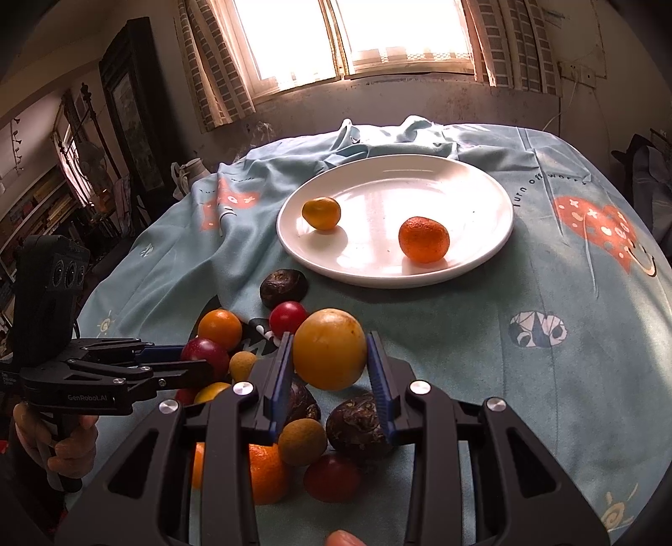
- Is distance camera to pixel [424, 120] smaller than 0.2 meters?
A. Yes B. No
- B. No
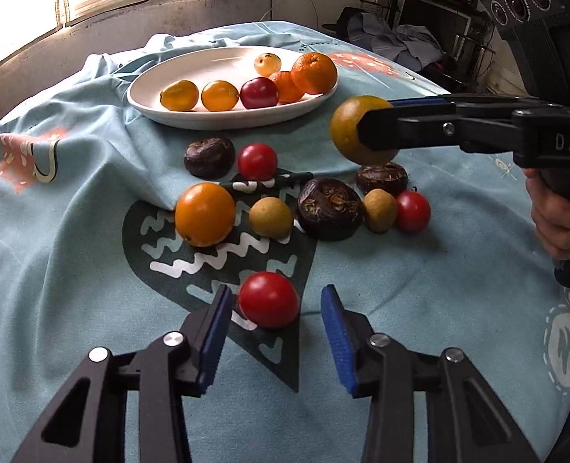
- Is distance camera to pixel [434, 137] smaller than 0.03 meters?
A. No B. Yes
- A. No
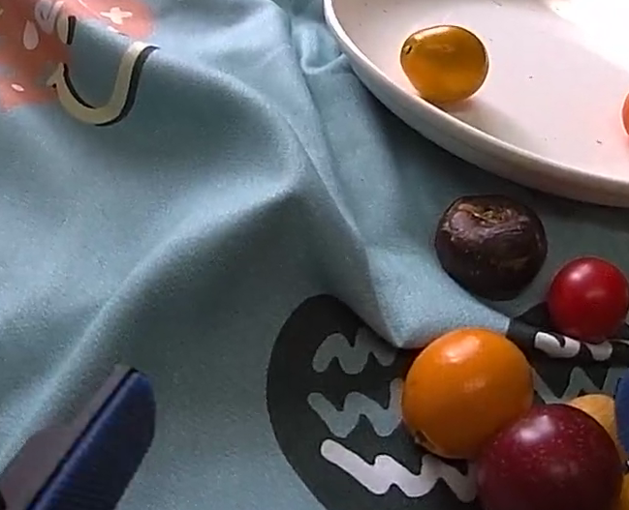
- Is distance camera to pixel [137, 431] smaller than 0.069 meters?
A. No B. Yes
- A. No
